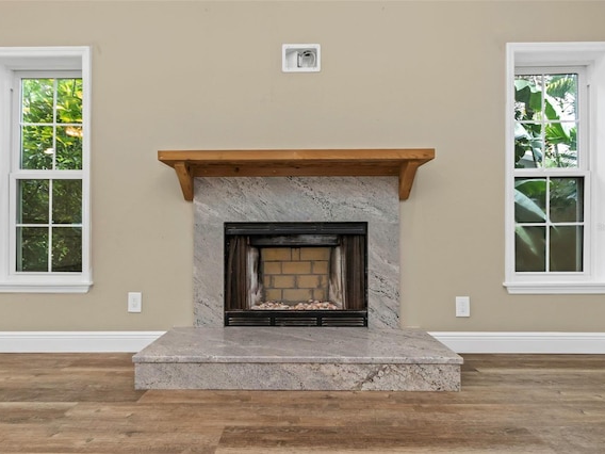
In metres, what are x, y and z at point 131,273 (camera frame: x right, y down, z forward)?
(-1.10, 0.30, 2.99)

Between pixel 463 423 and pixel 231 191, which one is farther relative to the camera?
pixel 231 191

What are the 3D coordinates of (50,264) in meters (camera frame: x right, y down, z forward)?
(-1.70, 0.25, 3.14)

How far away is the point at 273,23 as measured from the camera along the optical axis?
118 inches

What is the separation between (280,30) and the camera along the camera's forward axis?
118 inches

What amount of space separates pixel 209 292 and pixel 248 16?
5.84ft

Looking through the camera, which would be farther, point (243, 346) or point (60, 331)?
point (60, 331)

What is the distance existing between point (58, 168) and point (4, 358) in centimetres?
125

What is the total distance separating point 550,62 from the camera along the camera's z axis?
10.2 feet

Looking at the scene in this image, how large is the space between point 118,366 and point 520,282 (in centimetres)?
248

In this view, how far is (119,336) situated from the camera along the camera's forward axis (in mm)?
2981

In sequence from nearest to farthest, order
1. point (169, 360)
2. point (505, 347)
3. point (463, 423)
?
point (463, 423), point (169, 360), point (505, 347)

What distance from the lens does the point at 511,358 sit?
285cm

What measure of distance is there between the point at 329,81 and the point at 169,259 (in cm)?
153

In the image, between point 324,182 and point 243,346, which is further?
point 324,182

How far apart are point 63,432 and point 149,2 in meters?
2.54

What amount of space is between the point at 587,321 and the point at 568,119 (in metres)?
1.32

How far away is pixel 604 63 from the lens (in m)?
3.02

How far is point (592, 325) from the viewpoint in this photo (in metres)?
3.01

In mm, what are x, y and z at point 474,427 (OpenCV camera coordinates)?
(664, 775, 1829)

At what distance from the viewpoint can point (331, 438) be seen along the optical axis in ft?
5.68

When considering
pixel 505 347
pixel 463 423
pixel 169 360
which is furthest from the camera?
pixel 505 347

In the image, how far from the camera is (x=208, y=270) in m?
2.99
